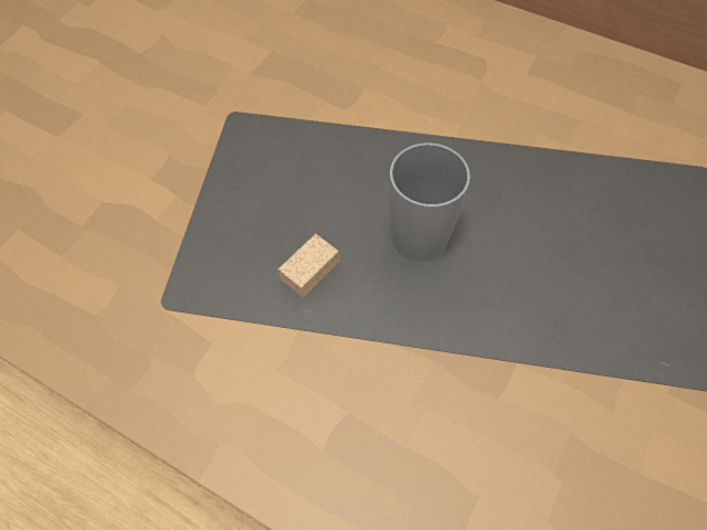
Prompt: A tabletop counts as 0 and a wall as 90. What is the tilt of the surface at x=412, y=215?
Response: approx. 89°

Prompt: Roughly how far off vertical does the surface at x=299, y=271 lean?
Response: approx. 90°

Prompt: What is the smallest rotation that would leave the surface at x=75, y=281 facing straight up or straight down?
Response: approx. 0°

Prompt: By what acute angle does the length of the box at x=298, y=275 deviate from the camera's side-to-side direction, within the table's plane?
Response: approx. 49°

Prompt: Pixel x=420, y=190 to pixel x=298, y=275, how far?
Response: approx. 160 mm

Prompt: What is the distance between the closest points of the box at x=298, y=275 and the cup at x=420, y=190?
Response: approx. 60 mm

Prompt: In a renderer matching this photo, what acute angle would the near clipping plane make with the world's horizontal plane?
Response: approx. 29°

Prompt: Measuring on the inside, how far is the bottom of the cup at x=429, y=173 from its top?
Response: approx. 109 mm

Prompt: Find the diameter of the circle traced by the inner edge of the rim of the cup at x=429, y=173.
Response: approx. 71 mm

